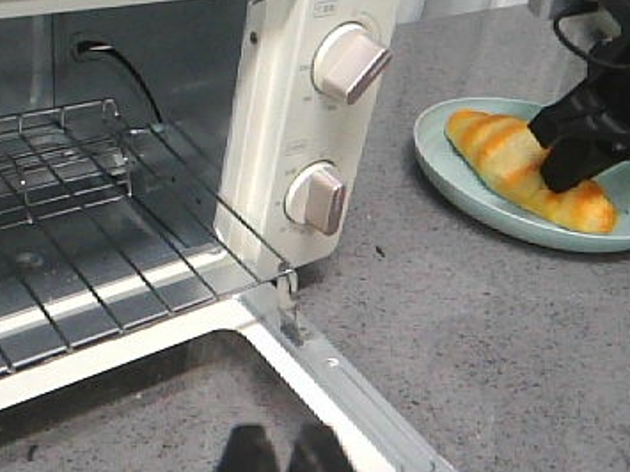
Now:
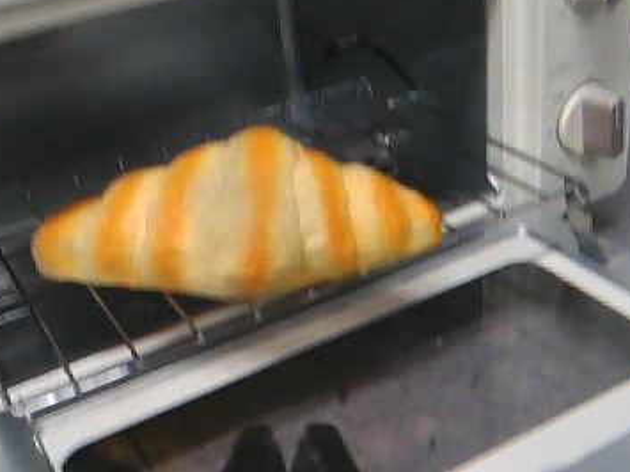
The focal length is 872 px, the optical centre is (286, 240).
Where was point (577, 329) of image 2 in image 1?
[267, 400]
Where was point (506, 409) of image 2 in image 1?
out of view
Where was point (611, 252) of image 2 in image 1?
[306, 336]
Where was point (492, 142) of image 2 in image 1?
[222, 202]
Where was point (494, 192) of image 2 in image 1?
[216, 246]
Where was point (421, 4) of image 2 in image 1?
[175, 48]
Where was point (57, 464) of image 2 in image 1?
out of view
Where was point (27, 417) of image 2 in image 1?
out of view
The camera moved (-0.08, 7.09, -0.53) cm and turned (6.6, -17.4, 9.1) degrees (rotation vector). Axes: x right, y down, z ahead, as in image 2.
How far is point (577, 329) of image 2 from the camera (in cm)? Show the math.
Match in image 1: (267, 400)
Lens distortion: small
With the camera's turn undone = (267, 400) rotated by (-6.6, 17.4, -9.1) degrees = (578, 496)
Disparity in y = 496 - 329 = 167 px
Pixels from centre = 496 - 240 = 256 px
Depth = (focal length * move down - pixels from centre * move ahead) / disparity = (872 * 7.09 - 256 * (-0.53)) / 167 = (6182.48 - (-135.68)) / 167 = 6318.16 / 167 = 37.8 cm
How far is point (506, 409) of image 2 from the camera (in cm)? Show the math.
Match in image 1: out of view, so can't triangulate
Estimated depth ~ 34.9 cm
